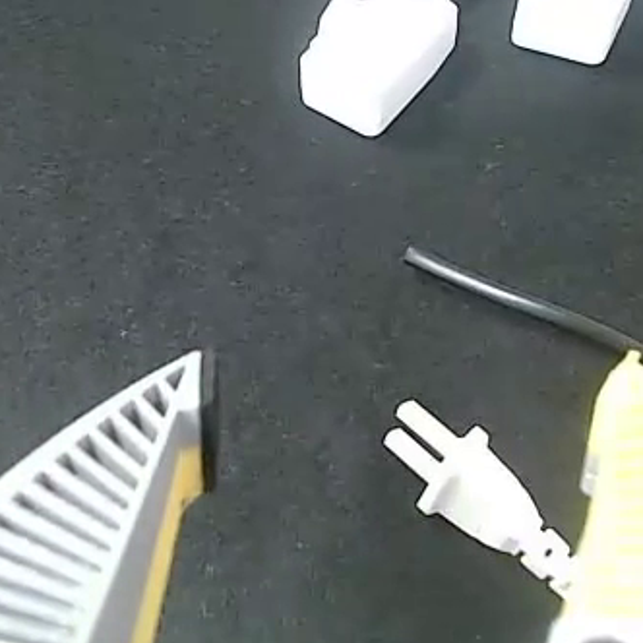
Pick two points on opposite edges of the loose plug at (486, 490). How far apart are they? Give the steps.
True span ≈ 4.3 cm
Edges: (387, 432), (561, 534)
Span in the image = √((561 - 387)² + (534 - 432)²) = 202 px
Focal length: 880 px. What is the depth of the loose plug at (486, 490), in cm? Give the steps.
Distance from the camera = focal length · true span / span in the image = 880 · 4.3 / 202 = 18.7 cm
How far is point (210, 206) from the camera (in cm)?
25.8
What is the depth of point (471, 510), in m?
0.19
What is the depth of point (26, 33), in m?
0.31
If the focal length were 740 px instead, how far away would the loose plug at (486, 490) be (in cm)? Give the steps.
Distance from the camera = focal length · true span / span in the image = 740 · 4.3 / 202 = 15.8 cm
